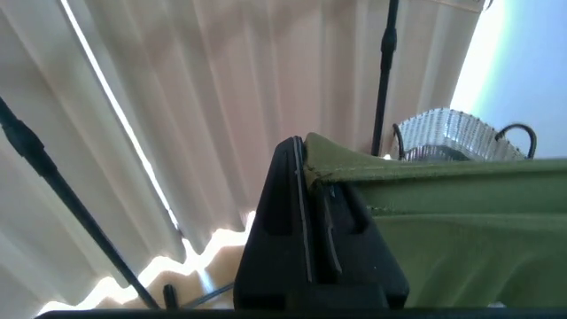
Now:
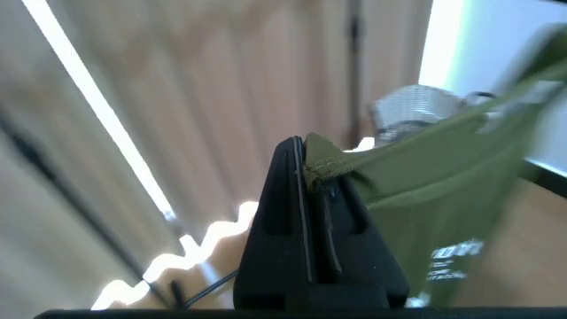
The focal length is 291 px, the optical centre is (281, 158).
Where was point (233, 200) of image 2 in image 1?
[241, 209]
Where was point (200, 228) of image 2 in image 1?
[203, 234]
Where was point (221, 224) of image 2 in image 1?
[225, 232]
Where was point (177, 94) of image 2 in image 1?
[193, 93]
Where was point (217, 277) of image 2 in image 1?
[214, 287]
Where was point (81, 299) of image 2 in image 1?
[73, 295]
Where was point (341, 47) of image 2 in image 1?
[370, 60]
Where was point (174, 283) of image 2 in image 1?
[169, 287]
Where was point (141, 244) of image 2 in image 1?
[140, 243]
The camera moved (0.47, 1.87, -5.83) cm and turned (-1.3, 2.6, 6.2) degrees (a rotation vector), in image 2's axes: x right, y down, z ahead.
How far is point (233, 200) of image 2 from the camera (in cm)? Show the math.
Match in image 1: (241, 209)
Lens distortion: small
Without the rotation = (241, 209) rotated by (1.3, -2.6, -6.2) degrees = (233, 207)
Shift in y = 207 - 200 = 7 px, too small to triangulate
Depth ≈ 118.7 cm
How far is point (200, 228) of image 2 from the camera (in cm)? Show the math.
Match in image 1: (203, 234)
Lens distortion: small
Without the rotation = (203, 234) rotated by (1.3, -2.6, -6.2) degrees = (198, 237)
Shift in y = 237 - 228 = 9 px, too small to triangulate
Depth ≈ 117.1 cm
